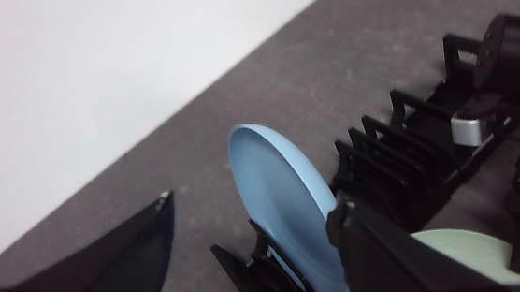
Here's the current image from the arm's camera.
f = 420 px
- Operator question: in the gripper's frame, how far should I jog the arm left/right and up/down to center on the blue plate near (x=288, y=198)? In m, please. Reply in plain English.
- To line the gripper up with the blue plate near (x=288, y=198) in its own frame, it should move 0.035 m to the right and 0.170 m down.
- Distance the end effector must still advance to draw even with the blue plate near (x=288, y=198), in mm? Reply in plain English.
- Ignoring sideways offset, the blue plate near (x=288, y=198) is ahead of the fingertips along the gripper's axis by 296 mm.
